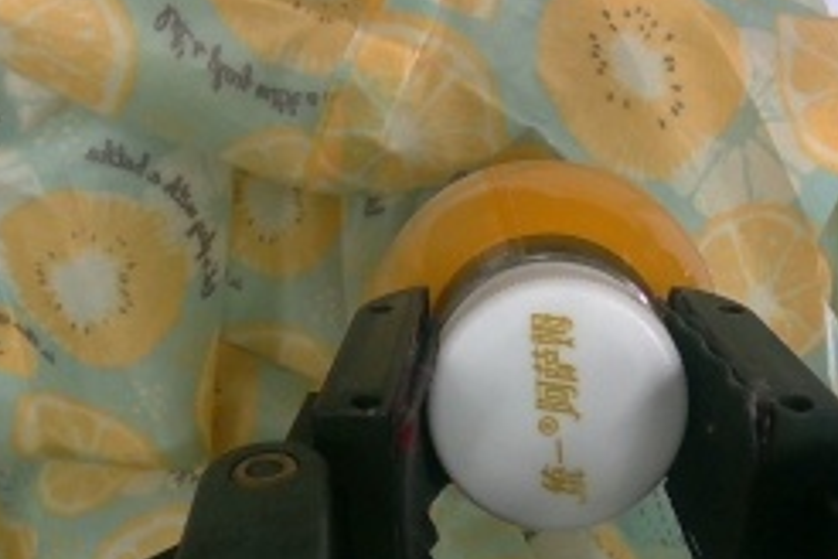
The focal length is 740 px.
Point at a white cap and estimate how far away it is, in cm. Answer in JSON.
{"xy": [556, 386], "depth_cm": 9.0}
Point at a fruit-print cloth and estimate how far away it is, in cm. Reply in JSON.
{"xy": [127, 121], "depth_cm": 16.4}
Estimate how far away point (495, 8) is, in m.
0.159
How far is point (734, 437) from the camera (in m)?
0.080
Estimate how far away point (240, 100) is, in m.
0.162
